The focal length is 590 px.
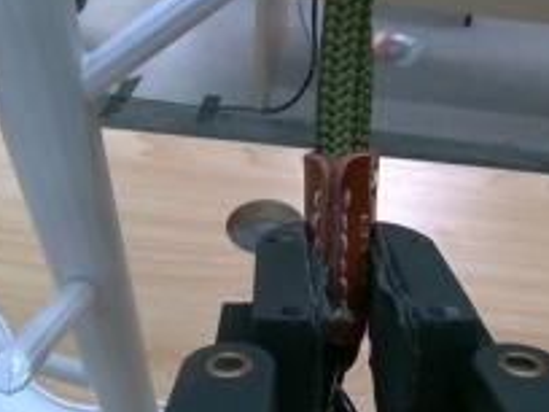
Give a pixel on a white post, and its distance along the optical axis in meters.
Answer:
[39, 149], 0.123 meters

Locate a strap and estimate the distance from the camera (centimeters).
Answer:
(340,230), 9.5 centimeters

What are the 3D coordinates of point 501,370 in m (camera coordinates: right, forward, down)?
(0.027, 0.069, 0.020)

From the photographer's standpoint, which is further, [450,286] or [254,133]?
[254,133]

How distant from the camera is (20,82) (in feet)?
0.374

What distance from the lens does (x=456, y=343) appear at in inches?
2.93

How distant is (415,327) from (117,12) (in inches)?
83.21

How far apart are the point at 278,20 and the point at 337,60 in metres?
1.679

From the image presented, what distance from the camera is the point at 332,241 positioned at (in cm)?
9.5

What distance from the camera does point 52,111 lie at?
118mm

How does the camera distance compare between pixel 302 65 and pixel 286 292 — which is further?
pixel 302 65

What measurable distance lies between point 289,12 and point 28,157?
6.154ft

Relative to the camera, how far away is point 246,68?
183.7cm

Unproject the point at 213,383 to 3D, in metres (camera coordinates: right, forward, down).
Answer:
(-0.007, 0.068, 0.021)

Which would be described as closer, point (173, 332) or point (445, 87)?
point (173, 332)

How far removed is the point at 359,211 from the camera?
0.095 metres

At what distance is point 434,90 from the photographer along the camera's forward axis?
1790 millimetres

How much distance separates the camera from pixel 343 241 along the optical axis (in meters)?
0.095
